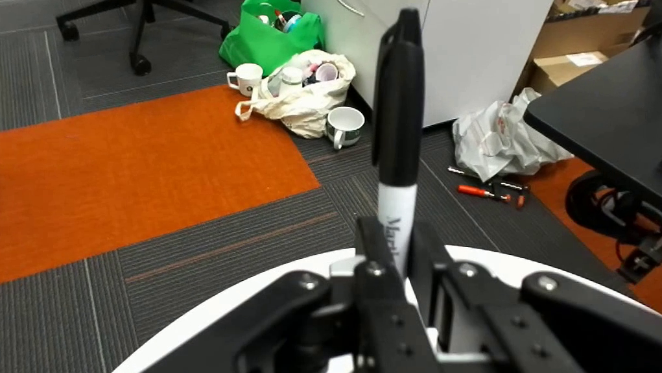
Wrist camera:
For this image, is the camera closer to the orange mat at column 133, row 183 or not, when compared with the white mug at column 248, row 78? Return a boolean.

true

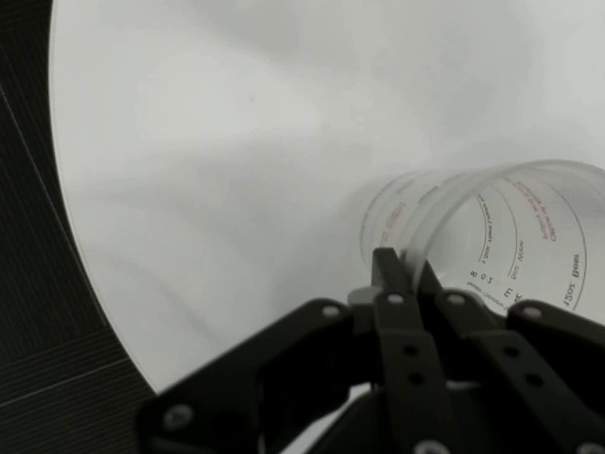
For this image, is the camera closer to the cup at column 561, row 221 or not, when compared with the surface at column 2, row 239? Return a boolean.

true

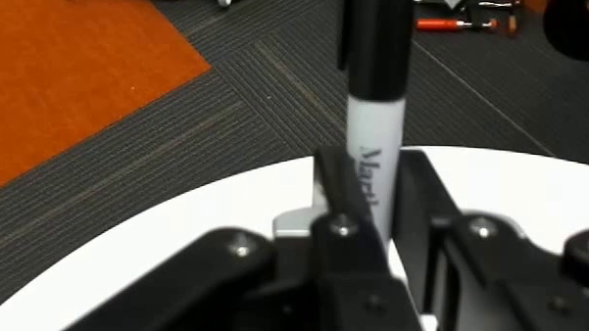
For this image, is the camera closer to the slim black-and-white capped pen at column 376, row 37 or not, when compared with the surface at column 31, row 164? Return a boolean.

true

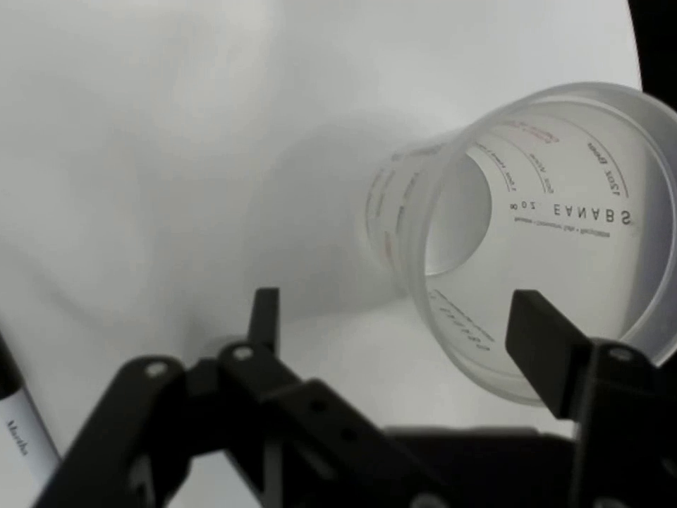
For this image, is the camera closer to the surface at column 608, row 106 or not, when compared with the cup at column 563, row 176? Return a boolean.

true

